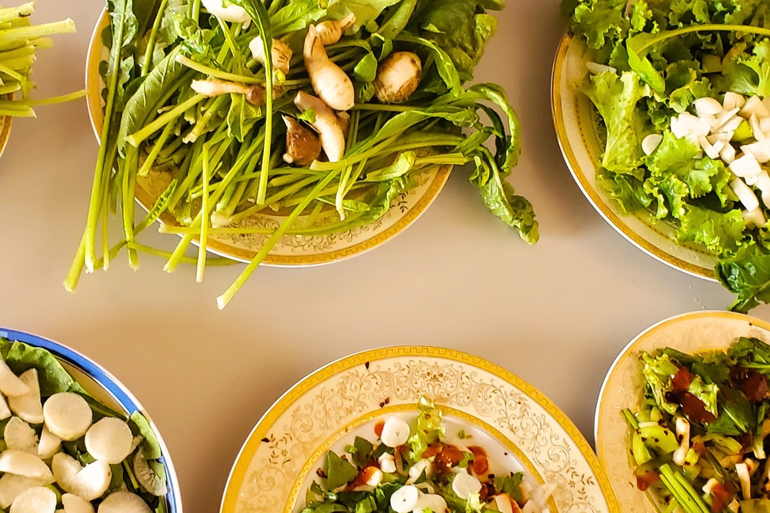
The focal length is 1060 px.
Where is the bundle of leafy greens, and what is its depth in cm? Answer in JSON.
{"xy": [289, 76], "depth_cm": 67.3}
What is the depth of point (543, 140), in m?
0.784
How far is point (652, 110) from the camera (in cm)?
71.9
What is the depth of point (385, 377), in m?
0.667
